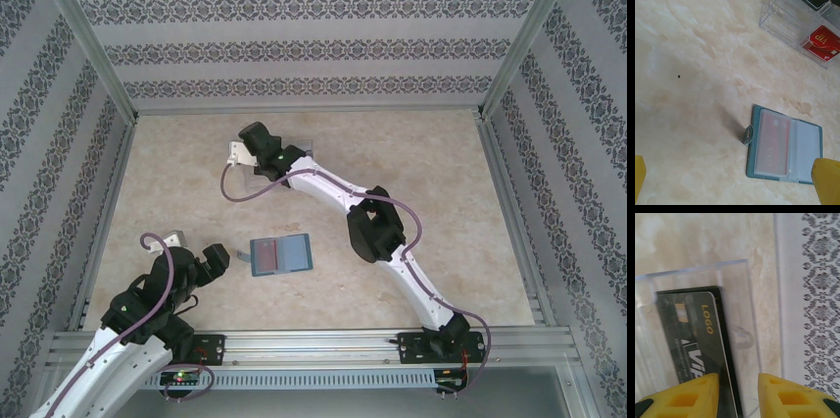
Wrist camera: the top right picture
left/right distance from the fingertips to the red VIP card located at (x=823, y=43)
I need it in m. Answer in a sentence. The horizontal offset in the image from the tool tip to the red VIP card located at (x=823, y=43) is 0.194 meters to the right.
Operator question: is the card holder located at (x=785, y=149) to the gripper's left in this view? no
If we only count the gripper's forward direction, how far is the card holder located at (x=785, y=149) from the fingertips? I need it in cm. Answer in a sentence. Along the gripper's pointing direction, the card holder located at (x=785, y=149) lies ahead of the fingertips by 13.2 centimeters.
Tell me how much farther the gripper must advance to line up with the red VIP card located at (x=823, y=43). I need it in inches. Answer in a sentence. The forward distance from the fingertips along the gripper's pointing direction to the red VIP card located at (x=823, y=43) is 11.5 inches.
